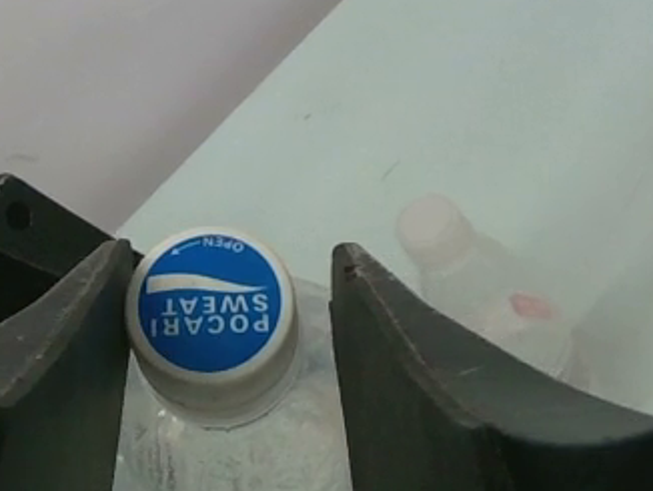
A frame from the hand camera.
Would the white cap at x=435, y=233 lead if the white cap at x=435, y=233 and the small round blue-topped plastic cap at x=213, y=331 got reeled in toward the camera together?
Answer: no
If a lamp at the camera lit two equally pale objects, which would get less light, the small round blue-topped plastic cap at x=213, y=331 or the white cap at x=435, y=233?
Answer: the white cap
A robot computes the horizontal offset from the small round blue-topped plastic cap at x=213, y=331 to the white cap at x=435, y=233 in image pixels, with x increasing rightward. Is that offset positive or negative?
Answer: positive
